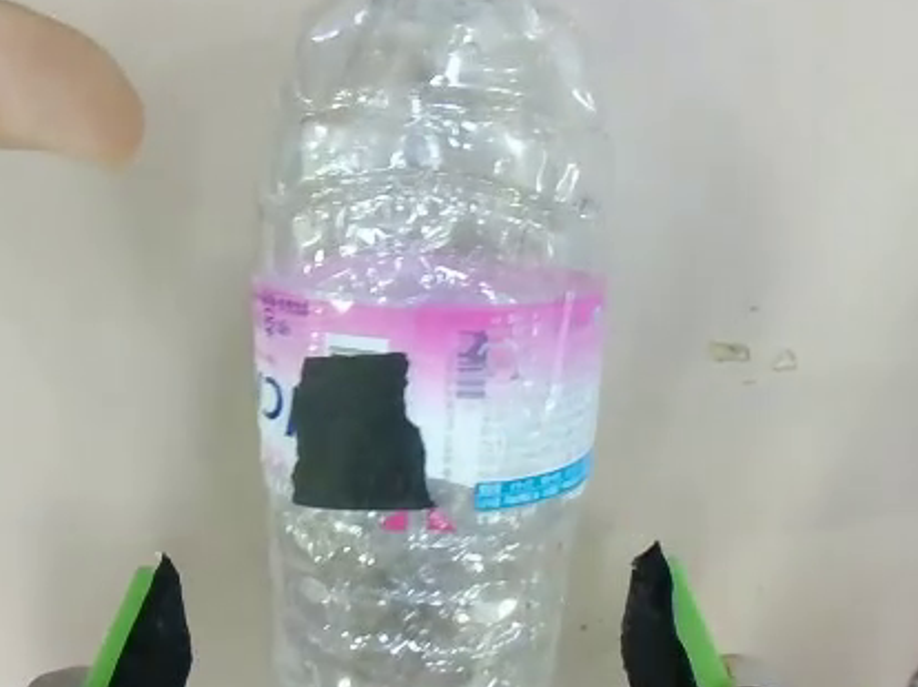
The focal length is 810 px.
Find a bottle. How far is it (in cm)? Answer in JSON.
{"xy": [431, 278], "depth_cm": 11.0}
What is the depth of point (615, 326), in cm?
16.0
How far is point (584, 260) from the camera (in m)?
0.117
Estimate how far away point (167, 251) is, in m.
0.163
